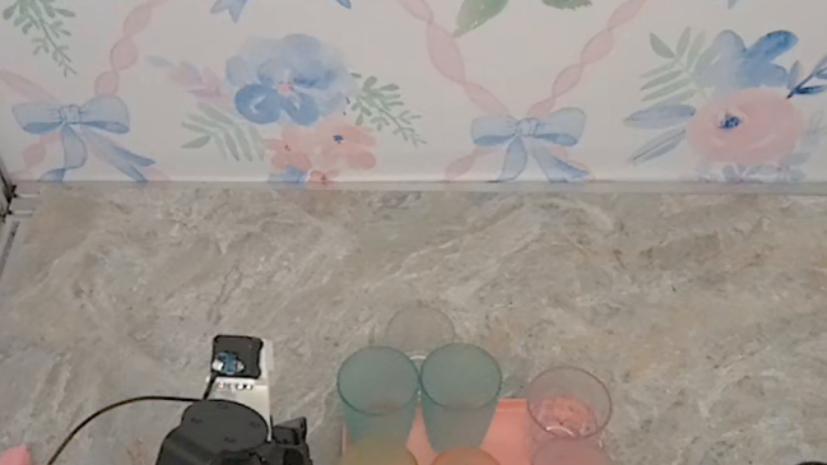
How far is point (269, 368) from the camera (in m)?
0.72
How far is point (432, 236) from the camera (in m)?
1.21
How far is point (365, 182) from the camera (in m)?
1.27
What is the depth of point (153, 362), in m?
1.07
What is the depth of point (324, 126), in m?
1.21
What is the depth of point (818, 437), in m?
1.01
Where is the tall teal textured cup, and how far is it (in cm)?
(375, 387), 91.8 cm
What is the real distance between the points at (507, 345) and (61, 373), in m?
0.50
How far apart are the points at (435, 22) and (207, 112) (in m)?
0.31
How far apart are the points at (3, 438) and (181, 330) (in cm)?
22.2
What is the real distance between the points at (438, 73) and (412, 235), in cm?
20.2
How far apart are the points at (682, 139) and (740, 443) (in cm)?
42.7
